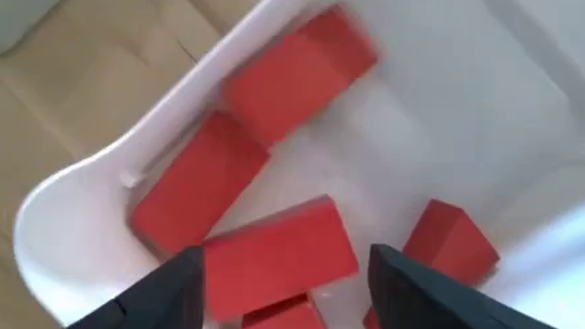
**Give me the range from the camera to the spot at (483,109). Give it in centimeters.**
19.9 centimeters

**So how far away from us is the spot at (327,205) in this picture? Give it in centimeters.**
16.8 centimeters

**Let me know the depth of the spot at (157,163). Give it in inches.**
7.2 inches

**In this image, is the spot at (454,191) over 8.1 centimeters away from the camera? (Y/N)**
Y

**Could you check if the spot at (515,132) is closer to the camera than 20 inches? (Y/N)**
Y

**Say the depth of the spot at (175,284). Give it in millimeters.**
78 millimeters

